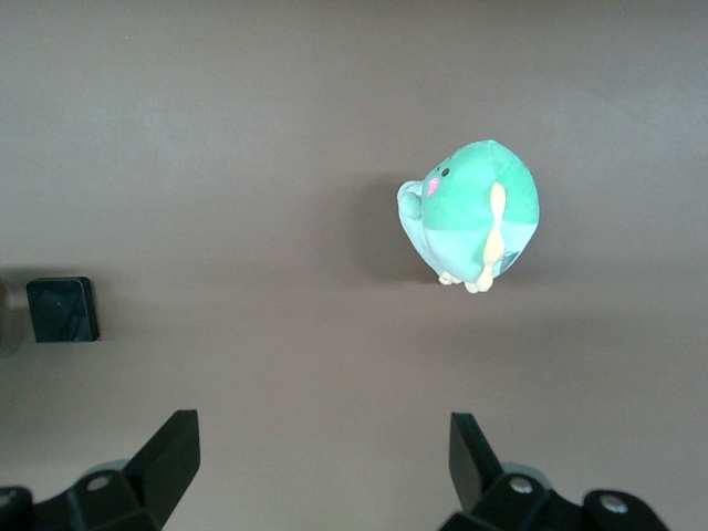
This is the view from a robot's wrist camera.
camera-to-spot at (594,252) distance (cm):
54
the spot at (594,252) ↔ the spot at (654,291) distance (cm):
10
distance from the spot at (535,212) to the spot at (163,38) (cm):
45
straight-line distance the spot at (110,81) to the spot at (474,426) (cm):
56
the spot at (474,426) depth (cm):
13
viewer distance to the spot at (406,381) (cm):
57
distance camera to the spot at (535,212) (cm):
37
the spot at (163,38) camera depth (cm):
49
